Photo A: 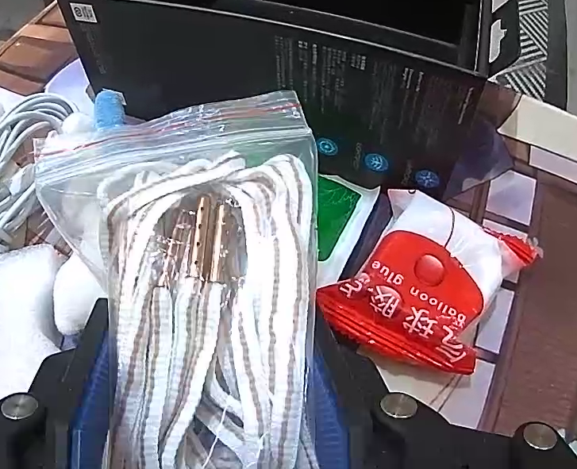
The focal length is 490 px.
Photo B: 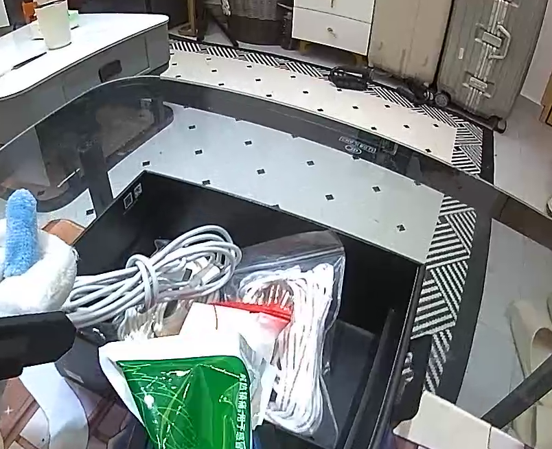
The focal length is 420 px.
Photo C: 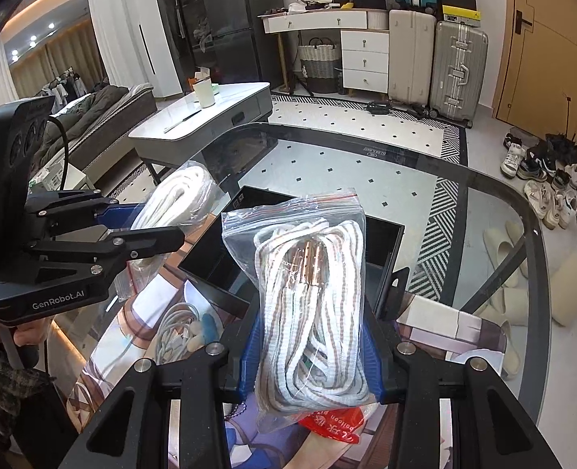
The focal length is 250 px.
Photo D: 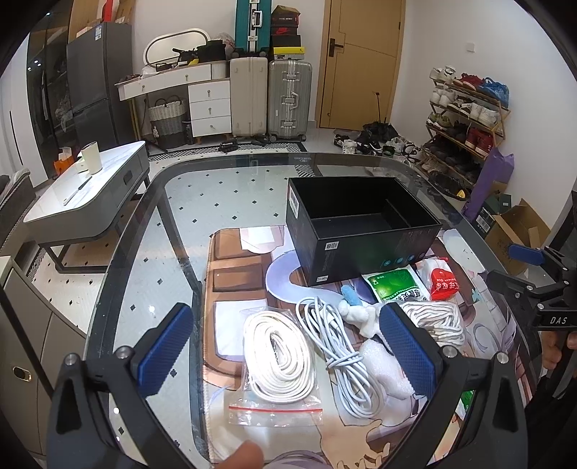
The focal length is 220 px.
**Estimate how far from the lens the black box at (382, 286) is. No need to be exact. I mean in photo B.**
Roughly 24 cm

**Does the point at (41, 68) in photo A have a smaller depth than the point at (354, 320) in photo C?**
No

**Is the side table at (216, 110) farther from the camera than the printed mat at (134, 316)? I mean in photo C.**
Yes

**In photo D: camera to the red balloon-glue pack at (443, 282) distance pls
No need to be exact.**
Roughly 23 cm

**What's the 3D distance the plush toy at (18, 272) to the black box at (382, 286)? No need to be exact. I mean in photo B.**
Roughly 19 cm

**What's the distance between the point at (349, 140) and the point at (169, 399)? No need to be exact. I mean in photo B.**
Roughly 41 cm

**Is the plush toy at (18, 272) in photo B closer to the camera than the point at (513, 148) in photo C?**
Yes

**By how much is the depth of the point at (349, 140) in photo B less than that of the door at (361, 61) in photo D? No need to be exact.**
119 cm

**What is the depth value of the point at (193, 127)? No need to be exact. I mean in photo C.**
Roughly 85 cm

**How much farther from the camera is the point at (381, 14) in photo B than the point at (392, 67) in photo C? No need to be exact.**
27 cm

